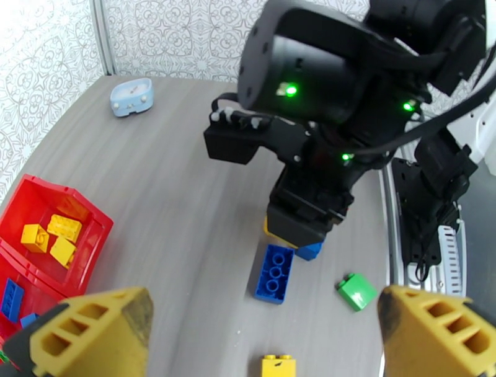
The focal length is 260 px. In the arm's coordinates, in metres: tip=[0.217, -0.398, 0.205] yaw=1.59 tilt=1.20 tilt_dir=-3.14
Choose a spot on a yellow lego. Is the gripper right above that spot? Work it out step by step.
Yellow lego: at (276, 366)
Going straight down, the gripper lands at: (253, 344)
Error right in the picture ≈ 0.022 m
Error up in the picture ≈ -0.026 m
Picture right, in the arm's axes = (cos(yaw), sin(yaw)) = (cos(1.59), sin(1.59)) = (-0.019, 1.000)
Picture up, in the arm's axes = (-sin(yaw), cos(yaw)) = (-1.000, -0.019)
Move = error right × picture right + error up × picture up = 0.022 × (-0.019, 1.000) + (-0.026) × (-1.000, -0.019) = (0.026, 0.022) m
New position = tip + move = (0.217, -0.398) + (0.026, 0.022) = (0.243, -0.376) m
Distance to move = √(0.026² + 0.022²) = 0.034 m
Lined up (within 0.02 m)? 0.034 ≥ 0.02, so no
